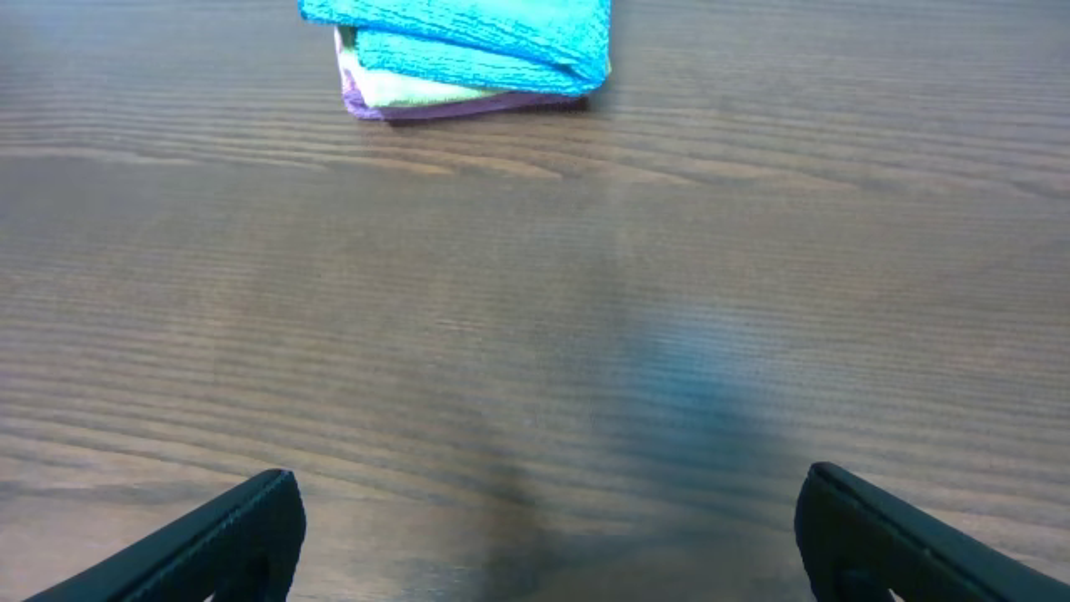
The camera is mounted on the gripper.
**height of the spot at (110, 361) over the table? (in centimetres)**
0.0 centimetres

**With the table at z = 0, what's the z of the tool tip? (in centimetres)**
10.5 centimetres

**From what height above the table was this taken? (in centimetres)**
20.2 centimetres

